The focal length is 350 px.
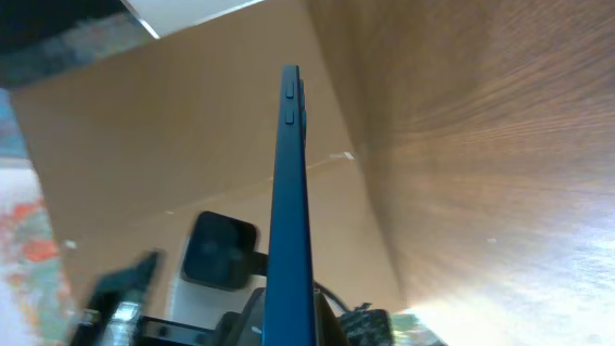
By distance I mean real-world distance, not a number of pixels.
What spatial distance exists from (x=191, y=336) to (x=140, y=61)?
0.833 m

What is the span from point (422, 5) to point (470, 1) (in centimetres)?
7.8

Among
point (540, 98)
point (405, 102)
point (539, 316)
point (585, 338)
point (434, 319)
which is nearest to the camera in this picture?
point (540, 98)

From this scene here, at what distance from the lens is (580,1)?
206 millimetres

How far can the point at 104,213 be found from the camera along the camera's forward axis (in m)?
0.840

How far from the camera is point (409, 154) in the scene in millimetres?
526

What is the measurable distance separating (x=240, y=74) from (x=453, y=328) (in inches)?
27.30

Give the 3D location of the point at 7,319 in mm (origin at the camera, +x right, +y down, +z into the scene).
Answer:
(-1577, 769, 1751)

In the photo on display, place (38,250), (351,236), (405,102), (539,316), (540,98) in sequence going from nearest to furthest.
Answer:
(540,98), (539,316), (405,102), (351,236), (38,250)

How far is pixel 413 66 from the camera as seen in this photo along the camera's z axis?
0.425 meters

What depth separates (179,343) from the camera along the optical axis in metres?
0.182

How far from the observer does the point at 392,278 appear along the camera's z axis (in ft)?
2.784

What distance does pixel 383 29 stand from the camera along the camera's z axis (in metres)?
0.477

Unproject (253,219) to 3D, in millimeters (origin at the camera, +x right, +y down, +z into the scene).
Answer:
(-130, 112, 839)

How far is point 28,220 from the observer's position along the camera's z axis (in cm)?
190.5

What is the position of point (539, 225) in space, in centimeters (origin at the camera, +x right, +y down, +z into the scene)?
(19.3, 4.3, 29.9)

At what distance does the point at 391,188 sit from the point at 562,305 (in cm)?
38.1

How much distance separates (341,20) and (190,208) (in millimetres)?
538

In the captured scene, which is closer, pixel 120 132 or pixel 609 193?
pixel 609 193

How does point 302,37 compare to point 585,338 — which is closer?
point 585,338

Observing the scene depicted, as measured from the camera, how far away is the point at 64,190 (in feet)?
2.776

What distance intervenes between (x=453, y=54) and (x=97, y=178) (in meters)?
0.839

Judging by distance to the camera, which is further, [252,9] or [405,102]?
[252,9]
